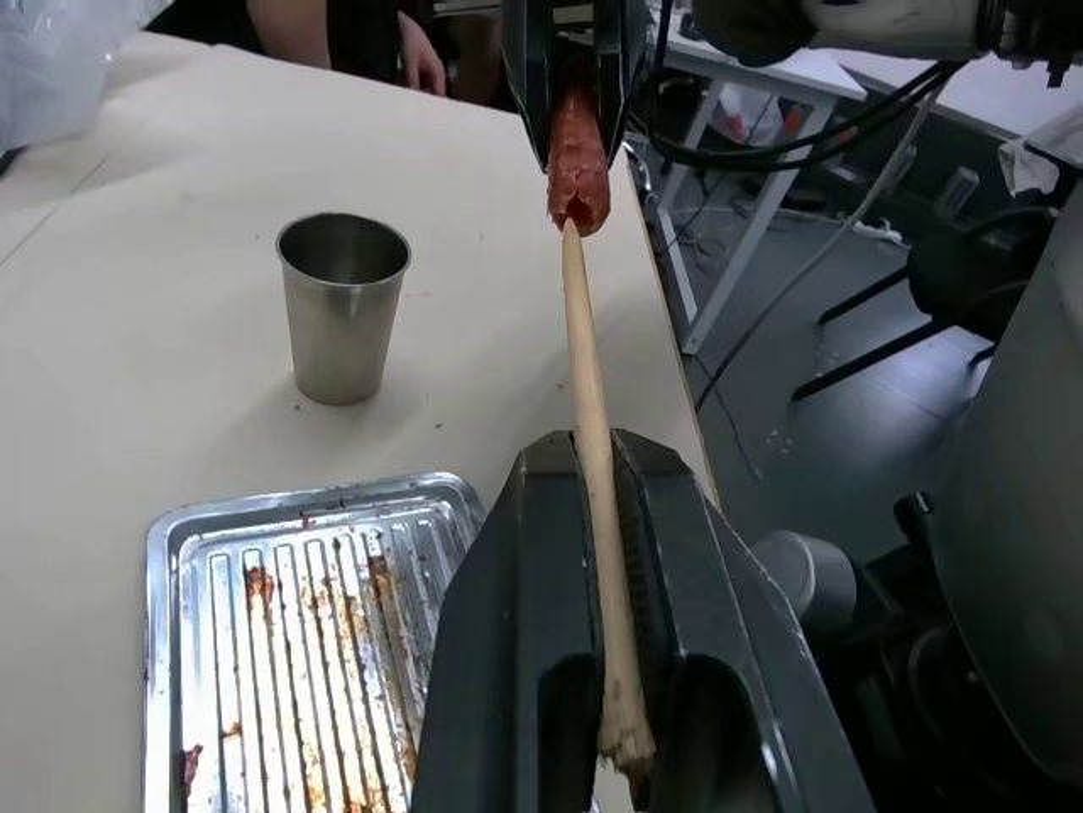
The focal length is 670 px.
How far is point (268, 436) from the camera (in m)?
0.322
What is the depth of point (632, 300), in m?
0.479
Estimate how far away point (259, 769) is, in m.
0.216
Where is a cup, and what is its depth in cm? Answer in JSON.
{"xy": [344, 305], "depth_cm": 30.4}
